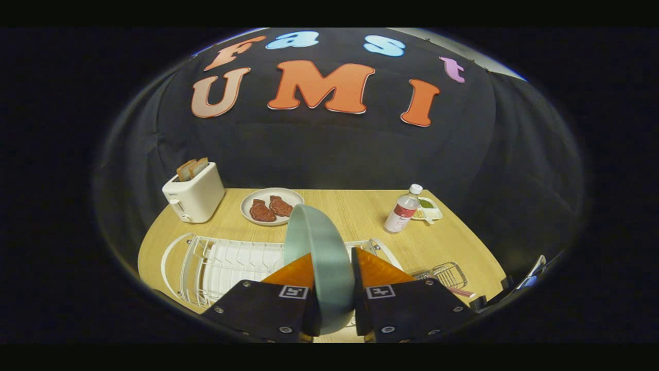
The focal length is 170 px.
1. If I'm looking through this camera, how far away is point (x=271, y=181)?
~63.8 cm
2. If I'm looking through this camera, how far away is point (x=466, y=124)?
~53.1 cm
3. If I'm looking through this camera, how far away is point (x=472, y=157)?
~62.5 cm
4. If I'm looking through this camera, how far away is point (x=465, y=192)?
~76.1 cm
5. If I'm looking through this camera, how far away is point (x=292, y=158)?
~58.6 cm
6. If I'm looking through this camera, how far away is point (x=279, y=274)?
~9.2 cm
